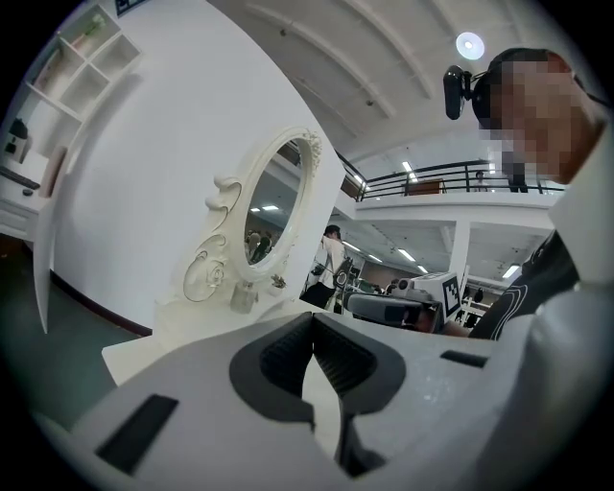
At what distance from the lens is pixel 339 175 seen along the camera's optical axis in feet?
4.165

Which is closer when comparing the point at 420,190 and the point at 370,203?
the point at 420,190

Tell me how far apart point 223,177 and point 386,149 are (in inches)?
196.97

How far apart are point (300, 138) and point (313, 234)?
0.716 m

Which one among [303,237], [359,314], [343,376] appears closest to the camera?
[343,376]

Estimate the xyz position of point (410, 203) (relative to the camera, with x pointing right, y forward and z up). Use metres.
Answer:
(1.971, 2.415, 0.772)

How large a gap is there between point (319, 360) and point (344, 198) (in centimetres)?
352.7

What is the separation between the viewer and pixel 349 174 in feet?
11.492

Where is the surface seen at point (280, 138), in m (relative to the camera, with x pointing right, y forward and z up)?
(-0.080, 0.362, 0.305)

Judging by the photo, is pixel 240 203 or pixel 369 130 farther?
pixel 369 130

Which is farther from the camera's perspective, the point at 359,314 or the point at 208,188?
the point at 208,188

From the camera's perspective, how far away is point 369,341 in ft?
0.204

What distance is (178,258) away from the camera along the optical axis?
249mm

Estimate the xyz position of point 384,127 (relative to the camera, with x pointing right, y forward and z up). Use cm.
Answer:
(254.4, 373.6, 390.7)

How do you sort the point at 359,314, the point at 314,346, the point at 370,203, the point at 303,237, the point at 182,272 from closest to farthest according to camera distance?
the point at 314,346
the point at 359,314
the point at 182,272
the point at 303,237
the point at 370,203

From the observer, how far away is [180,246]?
25.2cm

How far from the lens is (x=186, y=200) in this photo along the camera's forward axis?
24.3 cm

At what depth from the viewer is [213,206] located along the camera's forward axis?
0.281 metres

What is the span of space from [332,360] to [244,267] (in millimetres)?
412

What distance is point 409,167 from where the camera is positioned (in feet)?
14.617

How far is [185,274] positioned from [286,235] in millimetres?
562

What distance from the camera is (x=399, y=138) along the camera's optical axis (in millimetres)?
3257

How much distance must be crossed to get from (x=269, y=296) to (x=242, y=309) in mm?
224
